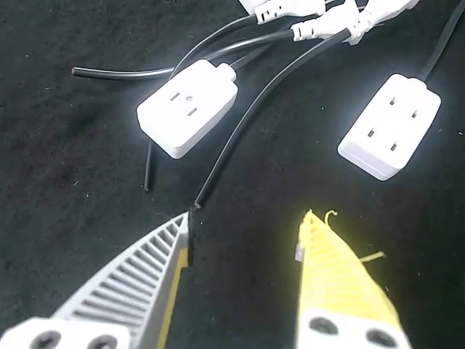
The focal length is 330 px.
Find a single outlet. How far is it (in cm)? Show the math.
Location: (187, 108)
Edge pixels: (151, 139), (229, 65)
Size in the image = √((229 − 151)² + (139 − 65)²) = 108 px
Real size ≈ 5.7 cm
Distance from the camera = focal length × real size ÷ size in the image = 330 × 5.7 ÷ 108 = 17.4 cm
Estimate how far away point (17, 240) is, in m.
0.17
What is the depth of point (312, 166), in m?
0.17
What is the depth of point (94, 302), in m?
0.08
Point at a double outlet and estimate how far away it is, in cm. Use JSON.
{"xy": [390, 126], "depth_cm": 15.5}
